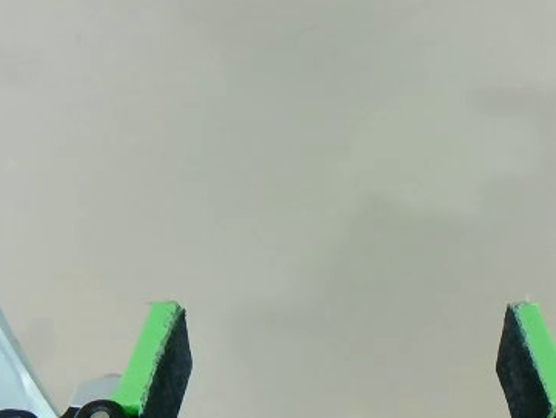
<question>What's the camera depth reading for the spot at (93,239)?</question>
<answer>32.4 cm.</answer>
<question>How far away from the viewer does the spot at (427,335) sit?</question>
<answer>34.6 cm.</answer>
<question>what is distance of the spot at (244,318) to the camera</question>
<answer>33.9 cm.</answer>
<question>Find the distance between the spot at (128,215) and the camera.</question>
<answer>32.0 cm.</answer>
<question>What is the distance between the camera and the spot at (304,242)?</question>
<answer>32.6 cm.</answer>
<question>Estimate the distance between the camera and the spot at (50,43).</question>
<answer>29.1 cm.</answer>
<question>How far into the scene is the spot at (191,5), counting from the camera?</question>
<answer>28.8 cm.</answer>
